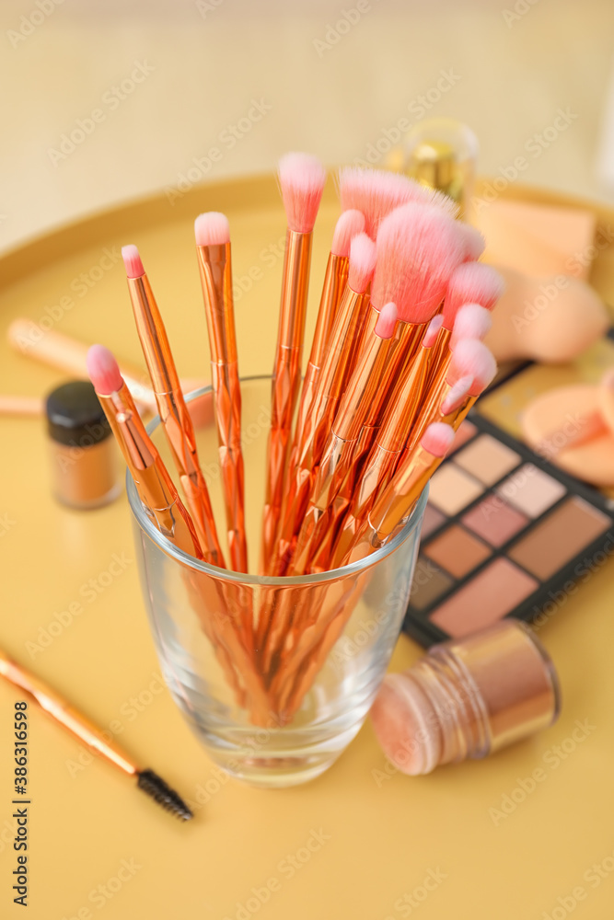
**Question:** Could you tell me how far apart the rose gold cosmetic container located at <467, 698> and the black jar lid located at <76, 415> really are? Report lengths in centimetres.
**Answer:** approx. 16.7 centimetres

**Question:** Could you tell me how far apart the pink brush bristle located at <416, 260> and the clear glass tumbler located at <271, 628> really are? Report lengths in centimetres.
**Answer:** approx. 10.5 centimetres

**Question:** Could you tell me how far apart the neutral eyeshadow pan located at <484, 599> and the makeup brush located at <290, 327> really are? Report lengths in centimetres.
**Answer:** approx. 16.1 centimetres

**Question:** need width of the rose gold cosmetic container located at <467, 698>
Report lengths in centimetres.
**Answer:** approx. 3.6 centimetres

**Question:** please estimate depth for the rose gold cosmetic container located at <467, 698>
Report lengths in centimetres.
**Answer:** approx. 45.6 centimetres

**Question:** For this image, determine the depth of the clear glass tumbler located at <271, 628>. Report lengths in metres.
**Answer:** approx. 0.396 metres

